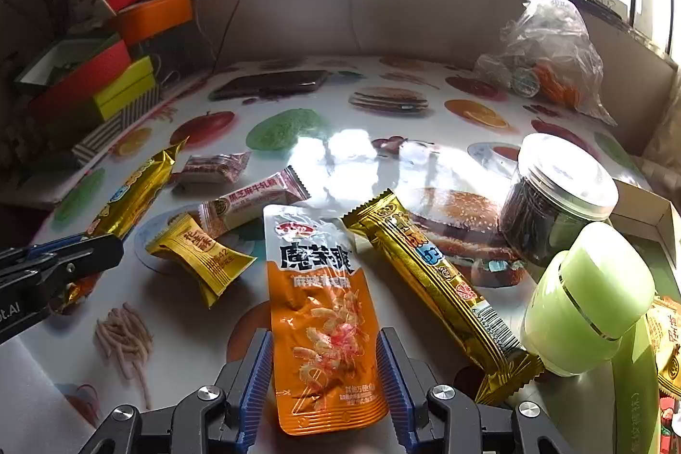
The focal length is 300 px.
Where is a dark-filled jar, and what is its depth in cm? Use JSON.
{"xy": [562, 190], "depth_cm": 10.9}
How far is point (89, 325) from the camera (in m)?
0.158
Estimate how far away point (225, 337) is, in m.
0.147
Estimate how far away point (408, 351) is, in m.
0.131
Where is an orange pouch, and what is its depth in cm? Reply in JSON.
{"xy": [324, 321], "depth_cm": 12.7}
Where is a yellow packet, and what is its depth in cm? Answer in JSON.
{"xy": [215, 264], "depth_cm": 15.3}
